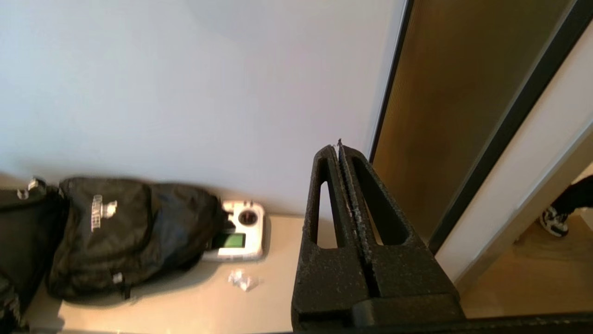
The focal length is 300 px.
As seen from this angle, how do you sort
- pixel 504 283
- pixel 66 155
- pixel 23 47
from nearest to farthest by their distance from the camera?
pixel 23 47 < pixel 66 155 < pixel 504 283

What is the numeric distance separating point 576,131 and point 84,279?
116.6cm

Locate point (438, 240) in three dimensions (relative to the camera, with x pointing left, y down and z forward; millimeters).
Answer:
(-491, 249, 1048)

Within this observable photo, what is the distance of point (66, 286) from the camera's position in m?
0.709

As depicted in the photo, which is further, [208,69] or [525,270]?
[525,270]

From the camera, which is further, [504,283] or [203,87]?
[504,283]

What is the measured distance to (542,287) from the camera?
1787 mm

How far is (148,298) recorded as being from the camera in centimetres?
74.4

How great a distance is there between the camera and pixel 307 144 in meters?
0.731

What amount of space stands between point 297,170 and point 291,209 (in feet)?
0.577

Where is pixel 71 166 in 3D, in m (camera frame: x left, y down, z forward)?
(0.648, -0.008, 0.844)

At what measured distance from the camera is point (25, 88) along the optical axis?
2.162 ft

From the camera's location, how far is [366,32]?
1.733 feet

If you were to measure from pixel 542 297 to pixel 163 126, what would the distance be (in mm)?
2214

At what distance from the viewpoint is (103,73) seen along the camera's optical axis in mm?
620

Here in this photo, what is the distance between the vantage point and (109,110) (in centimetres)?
68.8

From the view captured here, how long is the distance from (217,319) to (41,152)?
0.657 metres

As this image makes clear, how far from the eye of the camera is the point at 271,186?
2.791ft

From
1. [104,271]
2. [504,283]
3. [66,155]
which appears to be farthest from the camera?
[504,283]

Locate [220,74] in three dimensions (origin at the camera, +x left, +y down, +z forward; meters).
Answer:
(0.158, -0.191, 0.607)

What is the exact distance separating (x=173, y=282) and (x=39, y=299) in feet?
1.047

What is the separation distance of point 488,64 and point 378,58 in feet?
0.715
